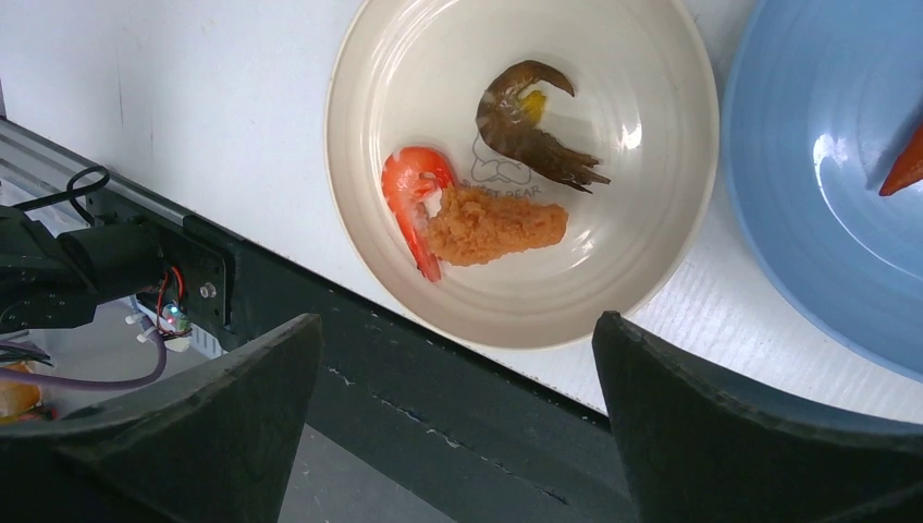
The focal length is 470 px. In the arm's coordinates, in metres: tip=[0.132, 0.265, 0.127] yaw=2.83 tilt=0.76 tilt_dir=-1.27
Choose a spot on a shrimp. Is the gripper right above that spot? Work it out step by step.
Shrimp: at (411, 196)
Where the gripper would land: (562, 248)
Gap right in the picture ≈ -0.087 m
Gap up in the picture ≈ 0.021 m
Picture right, in the arm's axes = (cos(yaw), sin(yaw)) = (cos(2.83), sin(2.83)) = (-0.952, 0.307)
Picture up, in the arm's axes = (-sin(yaw), cos(yaw)) = (-0.307, -0.952)
Move = gap right × picture right + gap up × picture up = -0.087 × (-0.952, 0.307) + 0.021 × (-0.307, -0.952) = (0.076, -0.047) m
Target = tip + move = (0.132, 0.265) + (0.076, -0.047) = (0.208, 0.218) m
Distance to move = √(0.076² + (-0.047)²) = 0.089 m
Lined up (within 0.02 m)? 0.089 ≥ 0.02, so no
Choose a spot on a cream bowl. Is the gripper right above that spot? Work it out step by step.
Cream bowl: at (653, 163)
Where the gripper would land: (562, 248)
Gap right in the picture ≈ 0.039 m
Gap up in the picture ≈ 0.044 m
Picture right, in the arm's axes = (cos(yaw), sin(yaw)) = (cos(2.83), sin(2.83)) = (-0.952, 0.307)
Picture up, in the arm's axes = (-sin(yaw), cos(yaw)) = (-0.307, -0.952)
Move = gap right × picture right + gap up × picture up = 0.039 × (-0.952, 0.307) + 0.044 × (-0.307, -0.952) = (-0.051, -0.030) m
Target = tip + move = (0.132, 0.265) + (-0.051, -0.030) = (0.081, 0.235) m
Distance to move = √((-0.051)² + (-0.030)²) = 0.059 m
Lined up (within 0.02 m)? 0.059 ≥ 0.02, so no
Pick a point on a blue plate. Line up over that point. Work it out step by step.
Blue plate: at (805, 163)
Where the gripper would land: (562, 248)
Gap right in the picture ≈ 0.097 m
Gap up in the picture ≈ 0.046 m
Picture right, in the arm's axes = (cos(yaw), sin(yaw)) = (cos(2.83), sin(2.83)) = (-0.952, 0.307)
Picture up, in the arm's axes = (-sin(yaw), cos(yaw)) = (-0.307, -0.952)
Move = gap right × picture right + gap up × picture up = 0.097 × (-0.952, 0.307) + 0.046 × (-0.307, -0.952) = (-0.106, -0.014) m
Target = tip + move = (0.132, 0.265) + (-0.106, -0.014) = (0.026, 0.251) m
Distance to move = √((-0.106)² + (-0.014)²) = 0.107 m
Lined up to begin with (within 0.02 m)? 0.107 ≥ 0.02, so no
